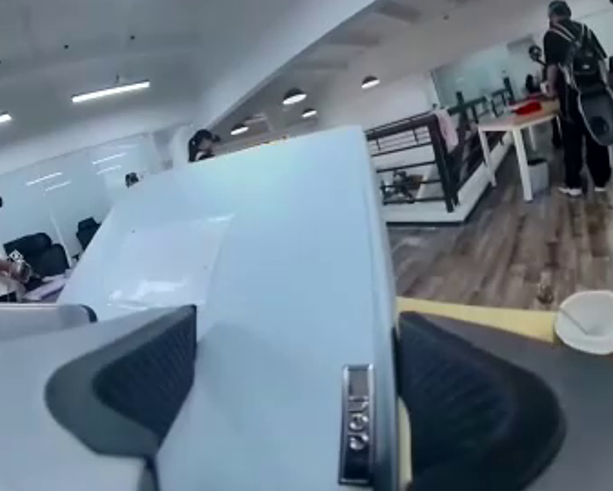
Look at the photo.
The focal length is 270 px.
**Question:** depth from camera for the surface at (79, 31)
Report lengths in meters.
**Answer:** 2.432 m

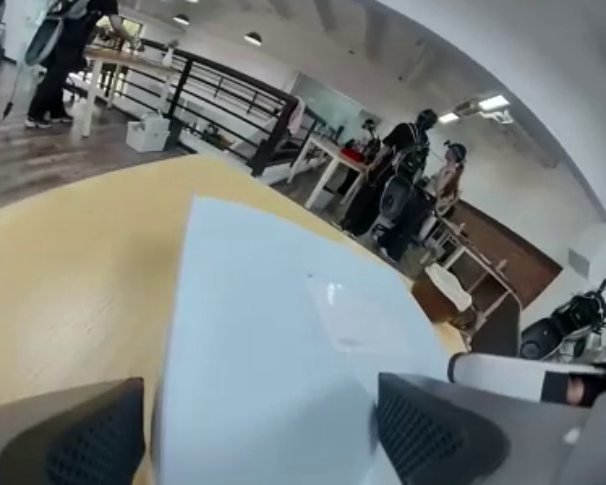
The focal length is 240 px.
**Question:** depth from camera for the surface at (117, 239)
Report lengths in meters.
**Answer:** 0.182 m

